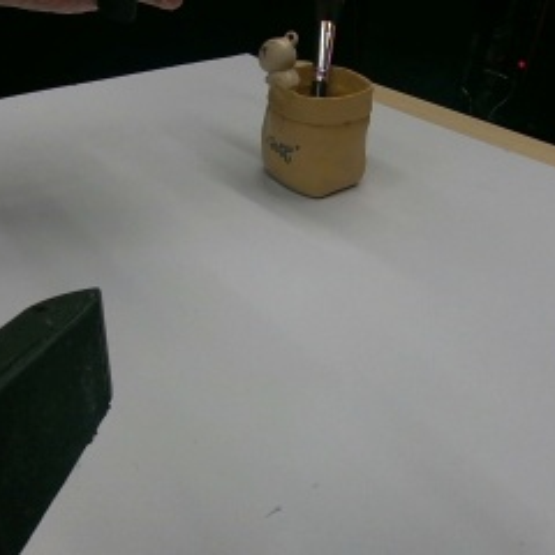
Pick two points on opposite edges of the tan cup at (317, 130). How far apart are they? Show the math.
True span ≈ 7.3 cm
Opposite edges: (265, 125), (363, 136)
Span in the image = √((363 - 265)² + (136 - 125)²) = 99 px
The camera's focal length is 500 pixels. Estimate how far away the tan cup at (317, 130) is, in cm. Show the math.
Depth = focal length × true span / span in the image = 500 × 7.3 / 99 = 36.9 cm
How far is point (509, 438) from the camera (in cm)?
21.5
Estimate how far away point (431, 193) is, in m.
0.388
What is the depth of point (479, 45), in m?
1.798
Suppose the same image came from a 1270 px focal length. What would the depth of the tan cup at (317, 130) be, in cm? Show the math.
Depth = focal length × true span / span in the image = 1270 × 7.3 / 99 = 93.6 cm
